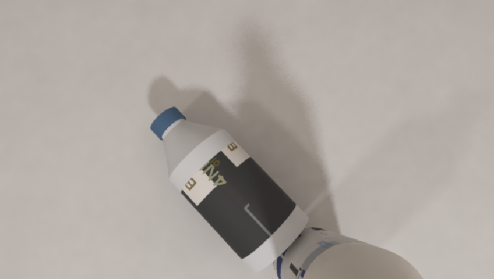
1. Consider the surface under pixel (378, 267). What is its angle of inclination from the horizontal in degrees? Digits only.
62
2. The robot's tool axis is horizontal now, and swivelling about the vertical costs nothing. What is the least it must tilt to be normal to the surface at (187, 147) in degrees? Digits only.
56
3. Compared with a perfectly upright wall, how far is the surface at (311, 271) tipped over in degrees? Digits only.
0
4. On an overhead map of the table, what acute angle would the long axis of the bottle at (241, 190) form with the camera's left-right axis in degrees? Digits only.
46
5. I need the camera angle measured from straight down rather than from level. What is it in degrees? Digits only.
11
